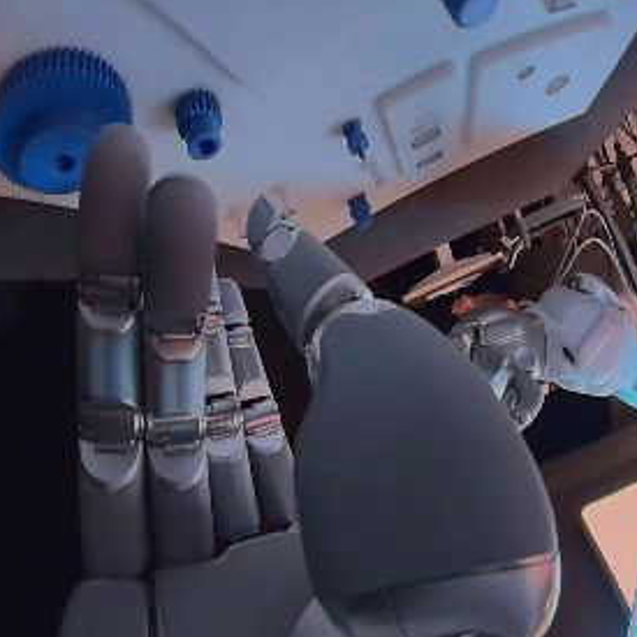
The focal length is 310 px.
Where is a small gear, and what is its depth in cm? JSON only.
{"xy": [200, 123], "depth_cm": 11.1}
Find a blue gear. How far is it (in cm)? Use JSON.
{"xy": [59, 119], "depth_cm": 7.4}
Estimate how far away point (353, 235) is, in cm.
38.0
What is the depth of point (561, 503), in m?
1.969
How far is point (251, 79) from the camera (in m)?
0.117
